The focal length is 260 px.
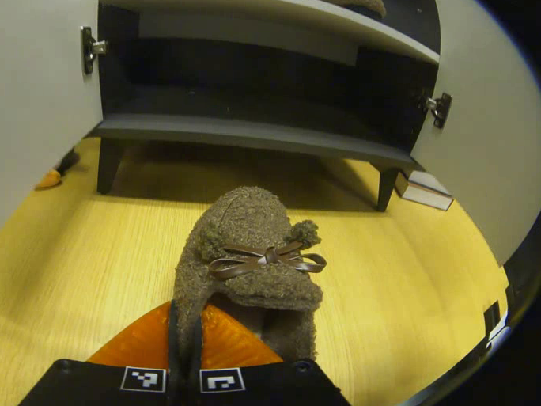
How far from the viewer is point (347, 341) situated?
0.215 m

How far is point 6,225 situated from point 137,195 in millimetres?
202

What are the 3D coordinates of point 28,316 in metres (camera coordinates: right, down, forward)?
(-0.216, 0.133, 0.133)

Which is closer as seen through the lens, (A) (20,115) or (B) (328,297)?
(A) (20,115)

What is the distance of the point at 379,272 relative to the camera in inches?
11.84

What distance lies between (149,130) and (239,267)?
0.667ft

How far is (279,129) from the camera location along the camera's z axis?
0.315 metres

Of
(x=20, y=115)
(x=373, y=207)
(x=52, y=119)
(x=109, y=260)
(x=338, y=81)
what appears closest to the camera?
(x=20, y=115)

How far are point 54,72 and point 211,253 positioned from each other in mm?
201

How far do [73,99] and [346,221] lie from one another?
38.6 centimetres

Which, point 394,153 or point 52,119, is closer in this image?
point 52,119

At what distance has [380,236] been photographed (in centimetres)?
36.0

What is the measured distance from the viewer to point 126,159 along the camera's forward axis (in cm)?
37.6

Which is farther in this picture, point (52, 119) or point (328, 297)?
point (328, 297)

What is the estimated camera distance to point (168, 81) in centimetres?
41.1

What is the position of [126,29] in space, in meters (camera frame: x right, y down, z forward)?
(-0.196, -0.315, 0.259)

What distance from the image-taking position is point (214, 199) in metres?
0.347

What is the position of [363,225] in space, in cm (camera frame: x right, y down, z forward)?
(14.6, 3.9, 37.1)

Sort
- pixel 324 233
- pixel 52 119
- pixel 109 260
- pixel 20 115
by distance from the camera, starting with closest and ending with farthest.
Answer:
pixel 20 115 < pixel 52 119 < pixel 109 260 < pixel 324 233

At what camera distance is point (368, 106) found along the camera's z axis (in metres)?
0.473

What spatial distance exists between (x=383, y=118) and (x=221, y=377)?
0.503 m

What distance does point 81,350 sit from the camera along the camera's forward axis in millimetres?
136

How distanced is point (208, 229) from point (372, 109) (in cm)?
46.5
